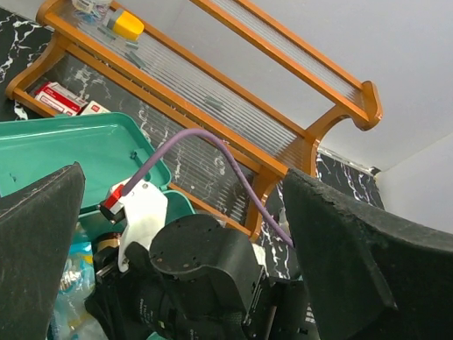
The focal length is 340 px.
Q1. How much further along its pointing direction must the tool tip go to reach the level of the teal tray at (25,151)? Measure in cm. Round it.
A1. In the pointing direction, the distance still to close between the jaws and the teal tray at (25,151) is 19 cm.

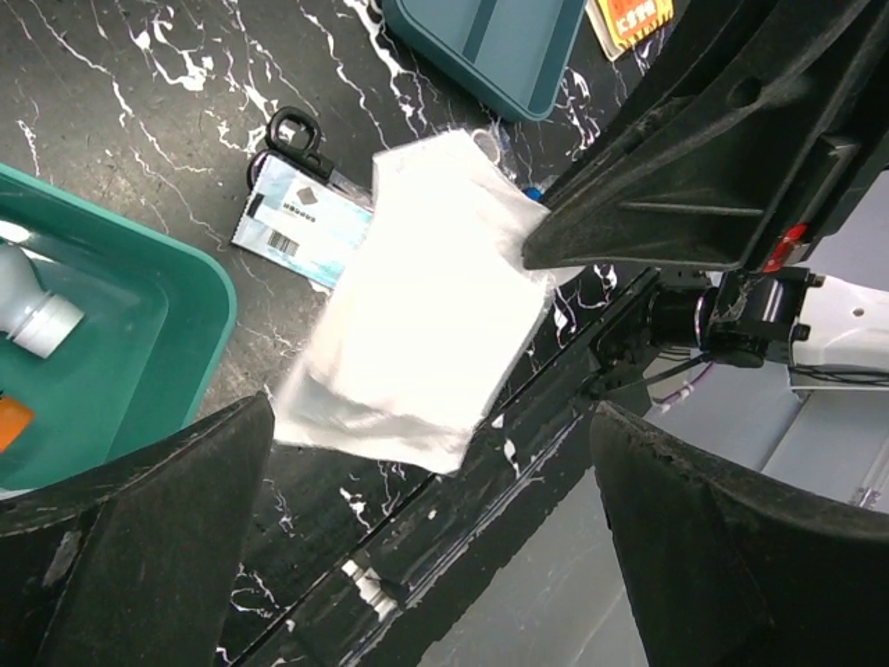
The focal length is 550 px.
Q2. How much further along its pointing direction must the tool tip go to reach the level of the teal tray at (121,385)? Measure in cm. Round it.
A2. In the pointing direction, the distance still to close between the jaws and the teal tray at (121,385) is 9 cm.

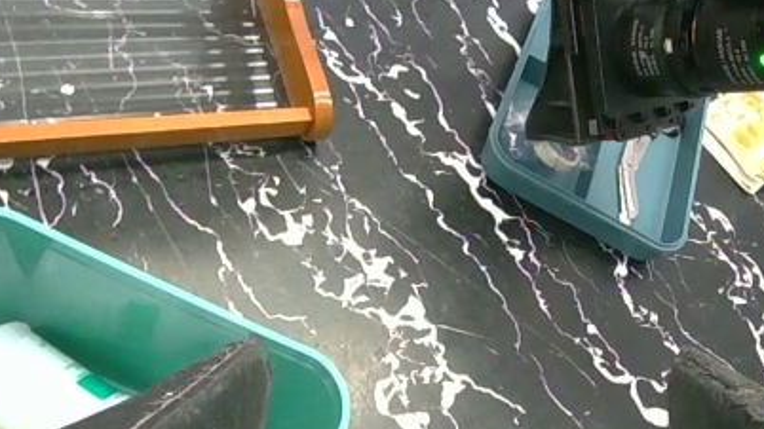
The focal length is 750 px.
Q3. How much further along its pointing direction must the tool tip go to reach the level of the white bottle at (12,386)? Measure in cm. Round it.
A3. In the pointing direction, the distance still to close between the jaws and the white bottle at (12,386) is 7 cm.

